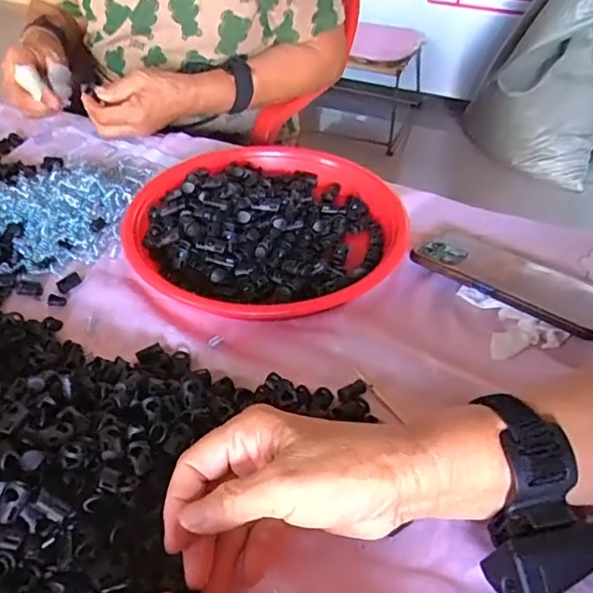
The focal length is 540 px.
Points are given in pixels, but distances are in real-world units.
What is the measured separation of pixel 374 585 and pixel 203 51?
663 millimetres

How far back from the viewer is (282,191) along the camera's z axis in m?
0.52

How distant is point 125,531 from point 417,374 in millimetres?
223

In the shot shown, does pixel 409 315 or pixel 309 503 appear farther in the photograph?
pixel 409 315

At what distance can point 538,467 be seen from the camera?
0.906 ft

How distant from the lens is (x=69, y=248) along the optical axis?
48.7cm

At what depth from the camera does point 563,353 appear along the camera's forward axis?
42.5cm

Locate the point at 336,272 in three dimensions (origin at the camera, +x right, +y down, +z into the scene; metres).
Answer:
(0.033, -0.020, 0.457)

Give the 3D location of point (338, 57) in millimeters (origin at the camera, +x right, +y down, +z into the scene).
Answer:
(57, -327, 747)

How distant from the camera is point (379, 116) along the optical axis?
2.07 meters

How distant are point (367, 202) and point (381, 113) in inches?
64.43

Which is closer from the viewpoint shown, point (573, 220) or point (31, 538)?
point (31, 538)

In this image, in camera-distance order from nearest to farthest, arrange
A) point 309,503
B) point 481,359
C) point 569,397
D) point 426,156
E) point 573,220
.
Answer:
point 309,503 → point 569,397 → point 481,359 → point 573,220 → point 426,156

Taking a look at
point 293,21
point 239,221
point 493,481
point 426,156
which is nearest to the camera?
point 493,481

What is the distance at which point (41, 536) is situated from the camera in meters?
0.27

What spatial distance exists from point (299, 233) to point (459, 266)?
144 millimetres

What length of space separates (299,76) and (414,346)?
1.510ft

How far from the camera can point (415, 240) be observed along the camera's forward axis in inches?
20.25

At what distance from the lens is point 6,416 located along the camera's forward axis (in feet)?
1.00

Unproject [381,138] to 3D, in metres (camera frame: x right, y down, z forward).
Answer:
(0.333, -0.618, 2.138)

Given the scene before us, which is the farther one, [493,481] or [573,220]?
[573,220]

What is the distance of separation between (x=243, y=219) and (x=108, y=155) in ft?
0.81

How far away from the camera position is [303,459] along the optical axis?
9.90 inches
